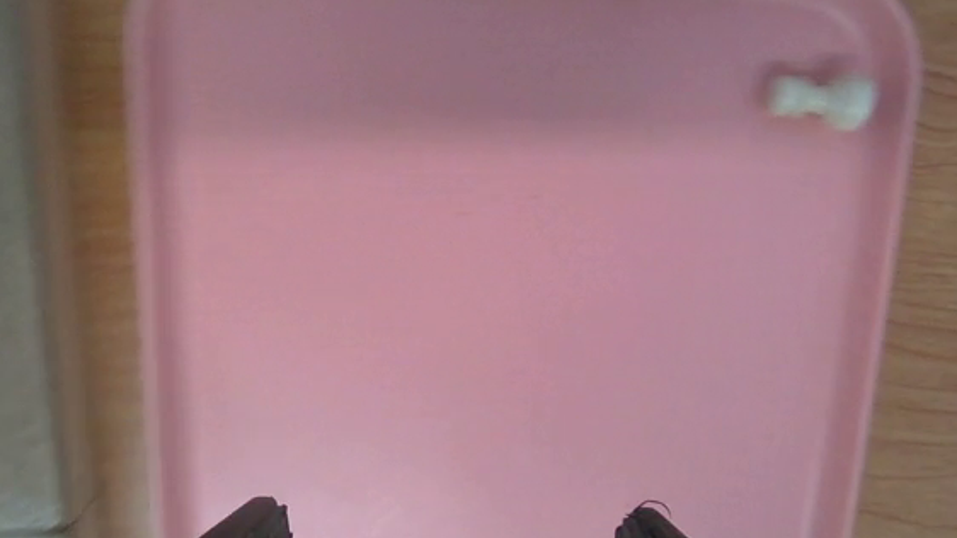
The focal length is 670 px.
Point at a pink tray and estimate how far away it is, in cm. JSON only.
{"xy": [496, 271], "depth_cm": 19.8}
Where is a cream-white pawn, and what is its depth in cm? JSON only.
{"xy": [845, 101], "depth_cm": 19.4}
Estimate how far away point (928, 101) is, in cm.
21.1
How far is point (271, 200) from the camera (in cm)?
18.4
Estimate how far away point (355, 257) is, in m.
0.191
